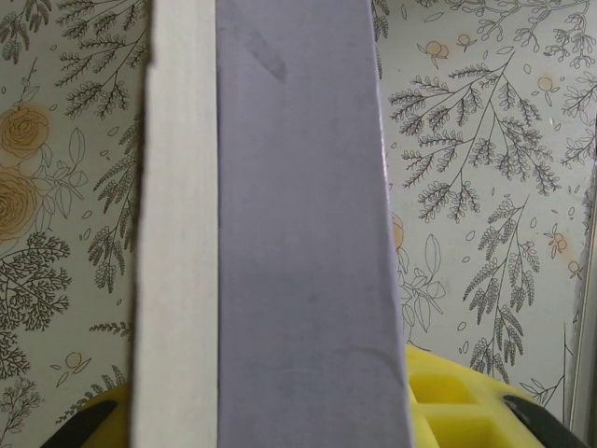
Question: how far away is the spot at (84,139) from the camera in this shot
A rough figure will do.
Answer: approx. 197 mm

Question: Quick one: how much further out is the spot at (520,49) than the spot at (277,160)? A rough figure will do.
Answer: approx. 159 mm

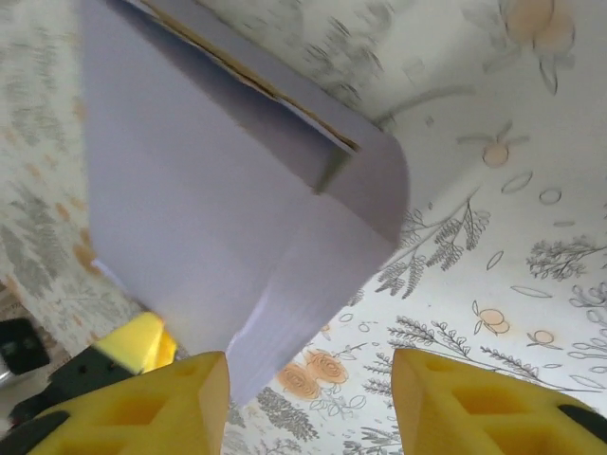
Question: how far away is the spot at (516,194) from the camera in this shot
A rough figure will do.
Answer: approx. 131 mm

Question: Quick one: how much further out is the spot at (175,308) than the spot at (485,120)? A rough figure will do.
Answer: approx. 109 mm

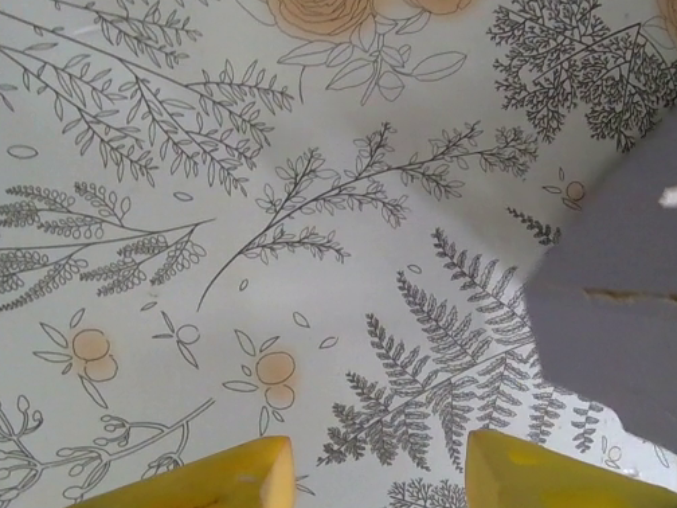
Question: how far away is the spot at (632,493) from the camera in this shot
A rough figure will do.
Answer: approx. 64 mm

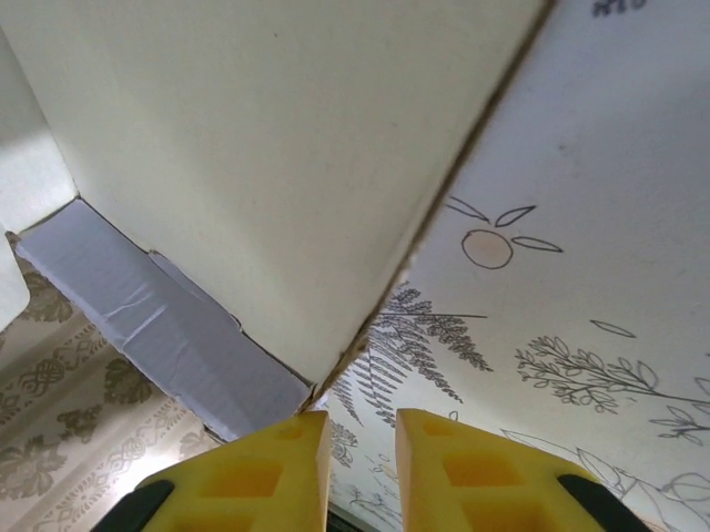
Question: how far away is the spot at (448,300) from the camera in this shot
A rough figure will do.
Answer: approx. 82 mm

